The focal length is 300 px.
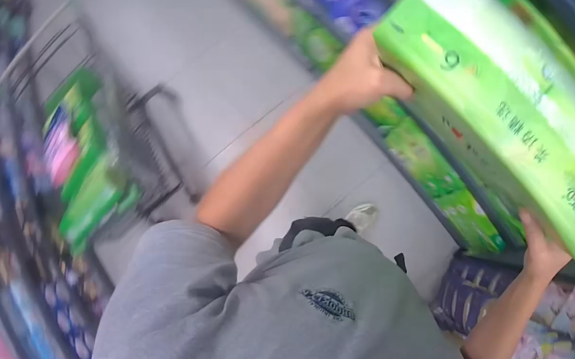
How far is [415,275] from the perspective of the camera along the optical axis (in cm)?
147.5

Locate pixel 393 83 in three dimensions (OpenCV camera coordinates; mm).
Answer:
(91, -85, 237)

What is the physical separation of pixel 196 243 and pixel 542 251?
361 millimetres

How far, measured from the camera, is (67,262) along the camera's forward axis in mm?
1193

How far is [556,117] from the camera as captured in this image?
0.145 metres

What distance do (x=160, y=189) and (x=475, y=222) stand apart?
1206mm

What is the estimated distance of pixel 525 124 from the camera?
157 millimetres

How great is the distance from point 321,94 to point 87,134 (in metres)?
1.006

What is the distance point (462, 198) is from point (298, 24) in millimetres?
1073

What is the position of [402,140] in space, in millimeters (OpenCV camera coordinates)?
(465, -162, 1130)

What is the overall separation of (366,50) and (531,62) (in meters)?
0.148

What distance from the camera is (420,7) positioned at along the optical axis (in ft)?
0.583

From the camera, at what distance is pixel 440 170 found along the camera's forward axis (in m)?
1.027

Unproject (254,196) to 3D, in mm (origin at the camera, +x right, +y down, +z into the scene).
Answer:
(-36, 19, 322)

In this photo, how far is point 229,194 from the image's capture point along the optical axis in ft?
1.055

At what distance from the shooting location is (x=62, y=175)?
0.836m

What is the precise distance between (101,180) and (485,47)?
0.942m

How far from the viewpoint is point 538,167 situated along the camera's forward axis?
6.20 inches
